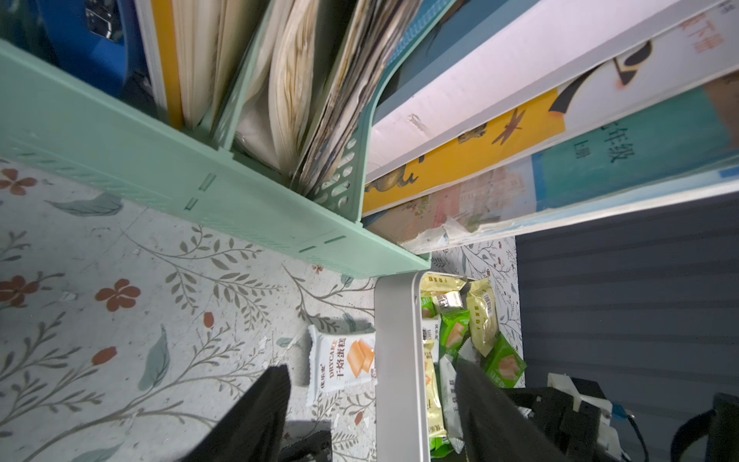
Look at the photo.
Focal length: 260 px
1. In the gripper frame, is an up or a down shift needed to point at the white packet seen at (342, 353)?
down
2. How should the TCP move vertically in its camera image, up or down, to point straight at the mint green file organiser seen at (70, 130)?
up
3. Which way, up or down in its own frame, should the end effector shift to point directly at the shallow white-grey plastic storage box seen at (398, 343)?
down
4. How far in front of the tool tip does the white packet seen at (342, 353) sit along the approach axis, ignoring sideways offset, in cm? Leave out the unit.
9.1
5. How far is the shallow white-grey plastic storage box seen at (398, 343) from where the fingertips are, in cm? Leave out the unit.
16.6
